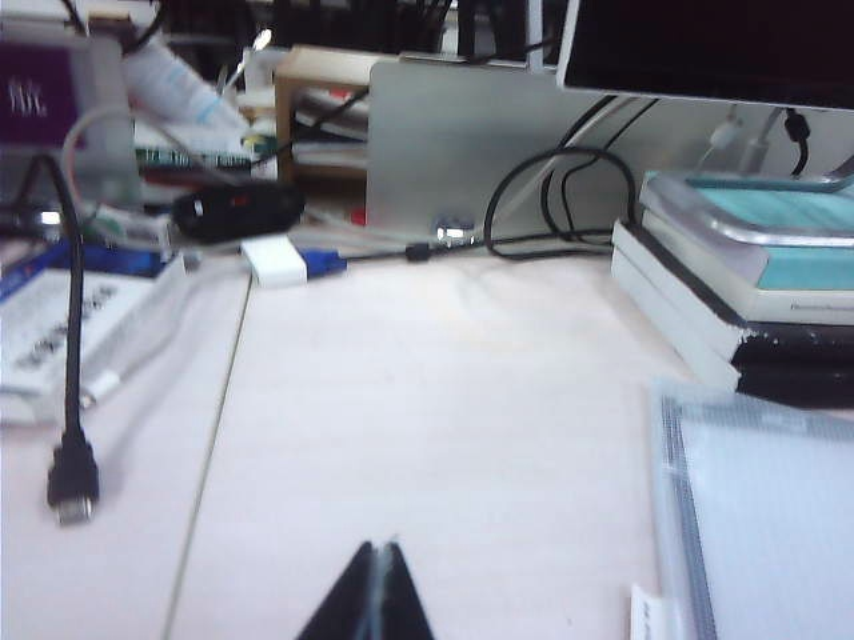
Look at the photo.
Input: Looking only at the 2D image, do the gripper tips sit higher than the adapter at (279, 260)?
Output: No
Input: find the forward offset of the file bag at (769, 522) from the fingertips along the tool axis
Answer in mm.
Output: 160 mm
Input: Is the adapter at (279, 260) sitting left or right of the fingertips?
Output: Left
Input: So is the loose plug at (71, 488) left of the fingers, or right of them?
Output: Left
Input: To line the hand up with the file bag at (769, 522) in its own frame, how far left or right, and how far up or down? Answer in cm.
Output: 17.7 cm right, 16.1 cm down
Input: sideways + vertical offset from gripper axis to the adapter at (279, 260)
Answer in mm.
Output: 122 mm left, 113 mm down
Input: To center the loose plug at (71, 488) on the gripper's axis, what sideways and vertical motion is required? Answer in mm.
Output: 155 mm left, 116 mm down
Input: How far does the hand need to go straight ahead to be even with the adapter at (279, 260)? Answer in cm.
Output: 38.3 cm
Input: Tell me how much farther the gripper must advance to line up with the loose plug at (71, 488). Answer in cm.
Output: 13.4 cm
